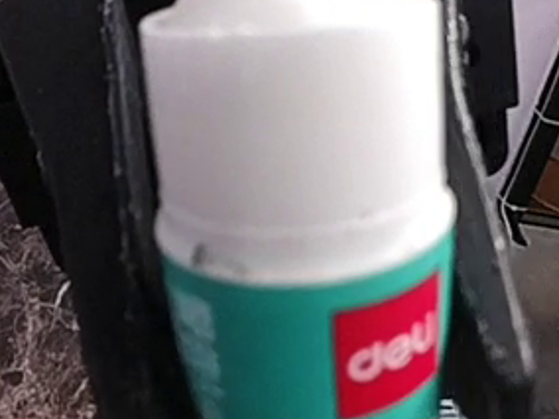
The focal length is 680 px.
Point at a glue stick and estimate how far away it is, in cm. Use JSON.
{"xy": [294, 59], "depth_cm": 4.0}
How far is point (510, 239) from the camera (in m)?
0.830
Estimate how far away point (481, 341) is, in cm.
5.6
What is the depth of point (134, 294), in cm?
6.0
